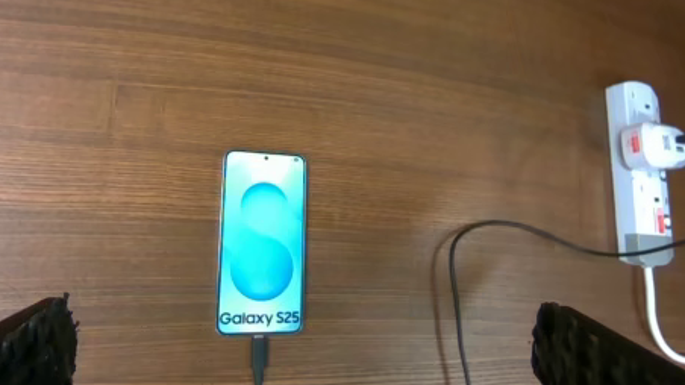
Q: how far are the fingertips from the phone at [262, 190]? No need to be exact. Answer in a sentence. The gap between the jaw tips and the phone at [262, 190] is about 31 centimeters.
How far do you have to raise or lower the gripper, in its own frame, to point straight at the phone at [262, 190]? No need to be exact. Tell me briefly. It's 13 centimeters down in the gripper's frame.
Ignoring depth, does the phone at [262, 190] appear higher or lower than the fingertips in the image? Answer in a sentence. The phone at [262, 190] is higher in the image.
